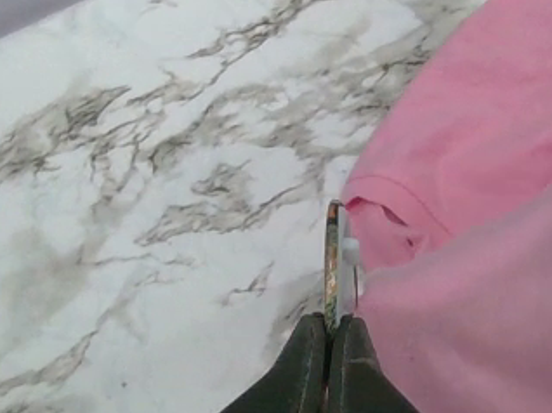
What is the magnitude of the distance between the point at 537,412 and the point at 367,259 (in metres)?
0.113

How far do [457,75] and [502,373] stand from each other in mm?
183

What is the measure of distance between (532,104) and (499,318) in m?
0.145

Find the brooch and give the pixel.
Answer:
[334, 259]

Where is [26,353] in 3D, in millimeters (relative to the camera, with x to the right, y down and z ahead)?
(-125, 75, 358)

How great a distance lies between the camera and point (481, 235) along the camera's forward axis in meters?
0.328

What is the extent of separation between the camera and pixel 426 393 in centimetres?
30.1

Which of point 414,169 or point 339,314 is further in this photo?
point 414,169

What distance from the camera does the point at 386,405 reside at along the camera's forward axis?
3.61 inches

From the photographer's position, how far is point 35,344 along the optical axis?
359 millimetres

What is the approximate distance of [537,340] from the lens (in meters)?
0.304

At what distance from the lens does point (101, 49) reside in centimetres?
43.6

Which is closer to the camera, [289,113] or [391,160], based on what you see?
[391,160]

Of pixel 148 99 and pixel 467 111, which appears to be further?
pixel 148 99

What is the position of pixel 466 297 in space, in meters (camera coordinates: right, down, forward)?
(0.089, 0.043, 0.310)

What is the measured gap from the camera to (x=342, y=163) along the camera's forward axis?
0.385m

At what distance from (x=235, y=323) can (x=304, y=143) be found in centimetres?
11.1

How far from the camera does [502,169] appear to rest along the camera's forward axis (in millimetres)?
367
